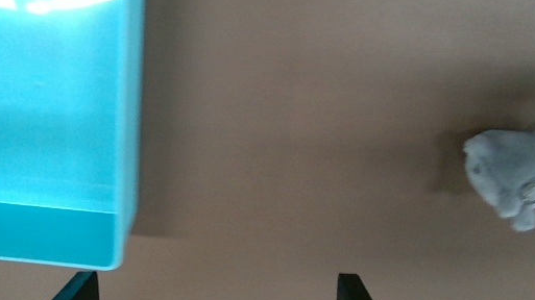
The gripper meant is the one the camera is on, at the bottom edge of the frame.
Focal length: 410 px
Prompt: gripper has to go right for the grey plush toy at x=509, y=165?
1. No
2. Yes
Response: 2

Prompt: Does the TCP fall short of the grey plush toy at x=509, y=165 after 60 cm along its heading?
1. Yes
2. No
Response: 2

